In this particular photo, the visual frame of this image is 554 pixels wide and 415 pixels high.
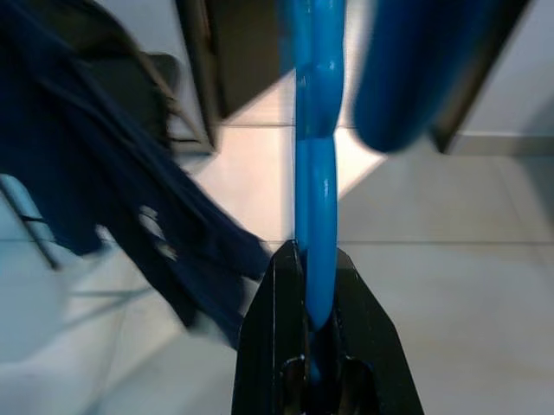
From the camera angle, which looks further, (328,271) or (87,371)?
(87,371)

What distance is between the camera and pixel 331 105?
70 millimetres

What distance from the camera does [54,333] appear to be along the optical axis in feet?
2.71

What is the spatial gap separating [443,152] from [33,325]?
1.20 m

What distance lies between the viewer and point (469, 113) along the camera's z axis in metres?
0.93

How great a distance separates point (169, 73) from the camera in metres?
0.80

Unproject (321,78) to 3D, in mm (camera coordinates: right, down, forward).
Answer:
(9, -24, 68)

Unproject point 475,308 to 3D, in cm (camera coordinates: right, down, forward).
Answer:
(47.8, 25.8, 82.2)

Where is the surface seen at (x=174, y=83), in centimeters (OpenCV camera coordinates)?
(-22.9, -26.7, 80.2)

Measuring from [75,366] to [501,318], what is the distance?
0.99m

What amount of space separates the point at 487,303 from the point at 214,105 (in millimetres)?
895

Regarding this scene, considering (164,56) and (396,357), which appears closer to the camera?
(396,357)

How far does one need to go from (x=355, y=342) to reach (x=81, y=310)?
0.96 metres

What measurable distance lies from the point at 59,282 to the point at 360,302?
1.02m

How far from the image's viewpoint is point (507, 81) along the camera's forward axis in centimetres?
86.4

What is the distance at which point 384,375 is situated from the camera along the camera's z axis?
0.06 metres

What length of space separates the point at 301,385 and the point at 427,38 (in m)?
0.07

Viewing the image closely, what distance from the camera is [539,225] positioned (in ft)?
2.96

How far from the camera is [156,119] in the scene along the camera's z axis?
2.396ft

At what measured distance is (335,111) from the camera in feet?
0.23

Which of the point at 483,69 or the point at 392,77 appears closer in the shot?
the point at 392,77
